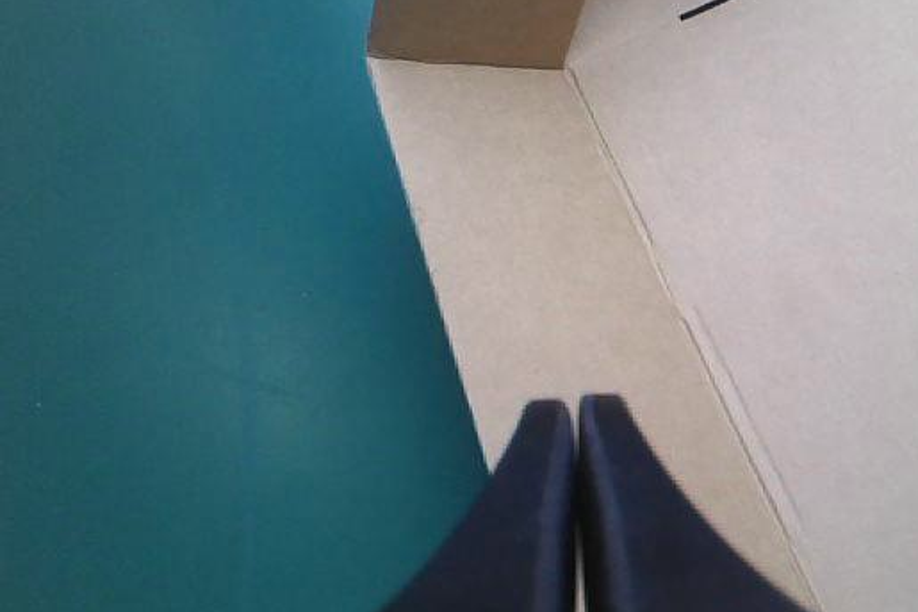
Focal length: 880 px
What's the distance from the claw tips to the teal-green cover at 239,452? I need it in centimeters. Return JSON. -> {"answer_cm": 29.0}
